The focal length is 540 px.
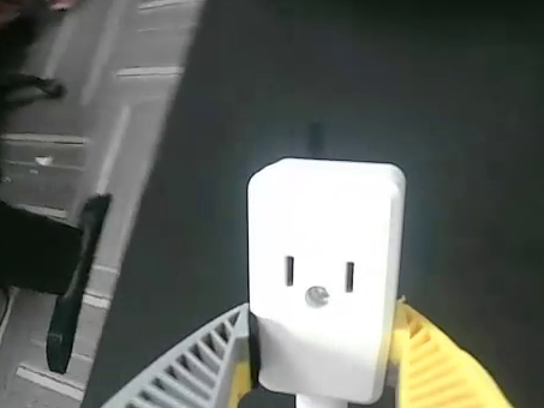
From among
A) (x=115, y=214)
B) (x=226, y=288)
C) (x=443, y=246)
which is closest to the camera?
(x=443, y=246)

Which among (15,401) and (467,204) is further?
(15,401)

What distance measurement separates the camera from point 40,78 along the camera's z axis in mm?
2035

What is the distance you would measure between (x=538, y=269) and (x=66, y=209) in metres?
1.675

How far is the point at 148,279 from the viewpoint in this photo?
1.467 ft

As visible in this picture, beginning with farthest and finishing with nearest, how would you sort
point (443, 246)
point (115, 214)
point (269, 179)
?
point (115, 214)
point (443, 246)
point (269, 179)

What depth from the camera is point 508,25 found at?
0.355 meters

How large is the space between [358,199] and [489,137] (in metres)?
0.264

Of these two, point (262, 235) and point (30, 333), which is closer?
point (262, 235)

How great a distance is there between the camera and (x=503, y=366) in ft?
0.976

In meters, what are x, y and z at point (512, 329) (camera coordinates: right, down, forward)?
(0.136, 0.071, 0.301)

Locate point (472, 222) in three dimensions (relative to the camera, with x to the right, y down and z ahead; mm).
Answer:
(123, 11, 329)

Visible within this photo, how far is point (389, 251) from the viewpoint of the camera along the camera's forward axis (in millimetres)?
110

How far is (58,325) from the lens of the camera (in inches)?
65.96

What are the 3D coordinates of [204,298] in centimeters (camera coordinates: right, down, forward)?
(-5.1, 7.1, 41.4)

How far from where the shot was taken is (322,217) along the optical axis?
111mm

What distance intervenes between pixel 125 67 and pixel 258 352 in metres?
1.832

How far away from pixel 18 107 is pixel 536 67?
2.045m

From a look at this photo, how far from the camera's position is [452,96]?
361 mm

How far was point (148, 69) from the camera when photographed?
1772mm

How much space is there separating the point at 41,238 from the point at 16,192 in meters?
0.551

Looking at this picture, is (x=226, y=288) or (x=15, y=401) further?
(x=15, y=401)

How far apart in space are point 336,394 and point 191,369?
0.122 ft
